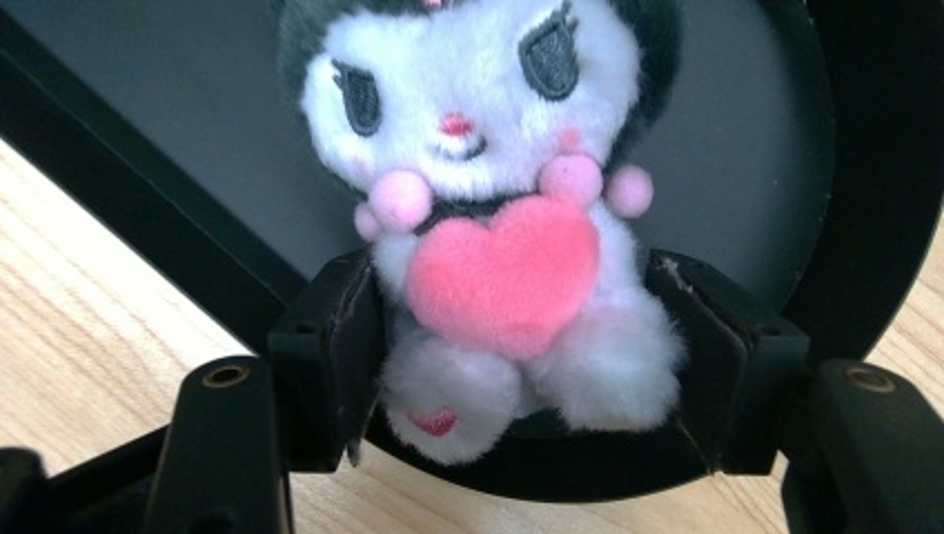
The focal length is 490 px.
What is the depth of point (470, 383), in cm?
6.7
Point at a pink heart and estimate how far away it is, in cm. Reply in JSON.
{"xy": [499, 272], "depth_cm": 6.7}
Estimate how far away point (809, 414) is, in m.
0.062
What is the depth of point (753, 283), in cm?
13.1
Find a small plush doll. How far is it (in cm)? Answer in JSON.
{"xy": [479, 103], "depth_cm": 7.9}
